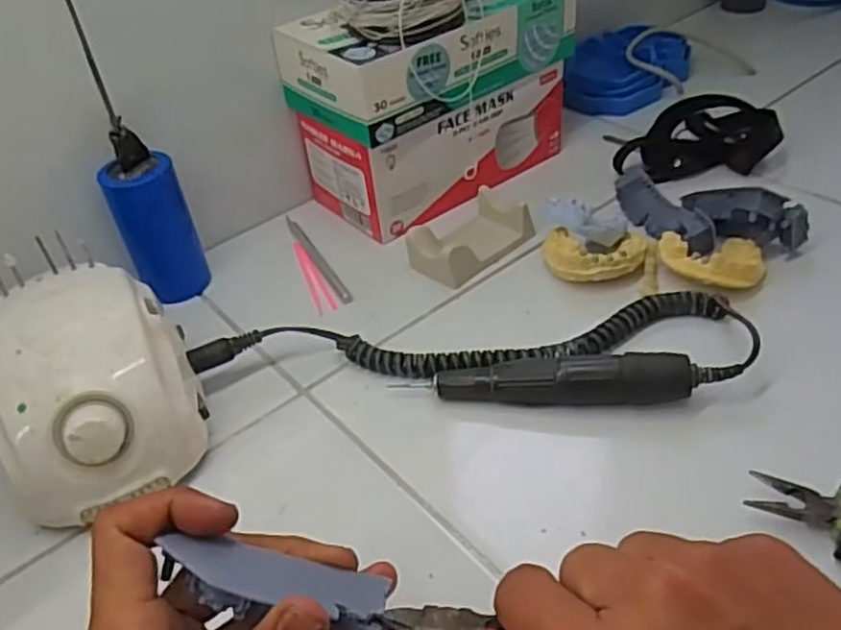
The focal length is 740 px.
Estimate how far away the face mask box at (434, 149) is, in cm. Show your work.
Opposite edges: (310, 184), (562, 135)
True span parallel to the image plane ≈ 22.0 cm
Apparent span = √((562 − 310)² + (184 − 135)²) = 257 px
Distance from the camera = focal length × true span ÷ apparent span = 740 × 22.0 ÷ 257 = 63.3 cm
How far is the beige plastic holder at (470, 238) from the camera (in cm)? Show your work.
Opposite edges: (415, 270), (525, 204)
True span parallel to the image plane ≈ 9.8 cm
Apparent span = √((525 − 415)² + (270 − 204)²) = 128 px
Distance from the camera = focal length × true span ÷ apparent span = 740 × 9.8 ÷ 128 = 56.7 cm
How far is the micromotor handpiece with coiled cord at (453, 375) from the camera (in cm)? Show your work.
Opposite edges: (197, 372), (752, 322)
True span parallel to the image plane ≈ 35.5 cm
Apparent span = √((752 − 197)² + (372 − 322)²) = 557 px
Distance from the camera = focal length × true span ÷ apparent span = 740 × 35.5 ÷ 557 = 47.2 cm
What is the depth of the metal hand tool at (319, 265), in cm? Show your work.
Opposite edges: (285, 217), (349, 303)
True span parallel to the image plane ≈ 8.5 cm
Apparent span = √((349 − 285)² + (303 − 217)²) = 107 px
Distance from the camera = focal length × true span ÷ apparent span = 740 × 8.5 ÷ 107 = 58.8 cm
